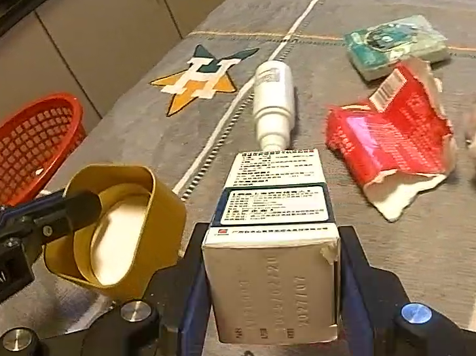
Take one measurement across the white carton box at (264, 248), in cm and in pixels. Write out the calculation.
Actual size ~ 3.4 cm
Edge pixels: (203, 251), (338, 245)
Size in the image = sqrt((338 - 203)**2 + (251 - 245)**2) = 135 px
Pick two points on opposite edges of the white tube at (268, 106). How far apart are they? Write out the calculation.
Actual size ~ 2.9 cm
Edge pixels: (253, 106), (294, 106)
Size in the image = 294 - 253 = 41 px
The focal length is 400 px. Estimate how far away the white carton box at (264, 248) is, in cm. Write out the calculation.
Depth = focal length * actual size / size in the image = 400 * 3.4 / 135 = 10.1 cm
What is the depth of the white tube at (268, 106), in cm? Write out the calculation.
Depth = focal length * actual size / size in the image = 400 * 2.9 / 41 = 28.3 cm
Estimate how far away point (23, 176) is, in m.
0.47
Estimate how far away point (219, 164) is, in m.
0.28
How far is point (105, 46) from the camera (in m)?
1.00
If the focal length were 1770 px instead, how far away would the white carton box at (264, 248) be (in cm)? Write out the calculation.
Depth = focal length * actual size / size in the image = 1770 * 3.4 / 135 = 44.6 cm
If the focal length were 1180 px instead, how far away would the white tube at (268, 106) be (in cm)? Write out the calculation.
Depth = focal length * actual size / size in the image = 1180 * 2.9 / 41 = 83.5 cm
